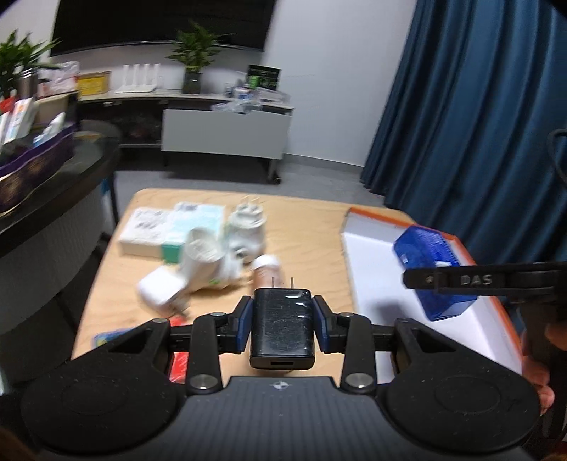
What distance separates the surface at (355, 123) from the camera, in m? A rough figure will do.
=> Approximately 1.68 m.
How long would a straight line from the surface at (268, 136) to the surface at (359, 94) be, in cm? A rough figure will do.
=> I'd say 84 cm.
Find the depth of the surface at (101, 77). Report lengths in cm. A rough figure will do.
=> 97 cm, roughly.
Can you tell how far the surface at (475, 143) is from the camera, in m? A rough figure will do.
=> The surface at (475, 143) sits about 0.98 m away.
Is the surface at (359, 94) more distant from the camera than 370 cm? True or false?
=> false
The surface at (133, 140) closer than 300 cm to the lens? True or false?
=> true
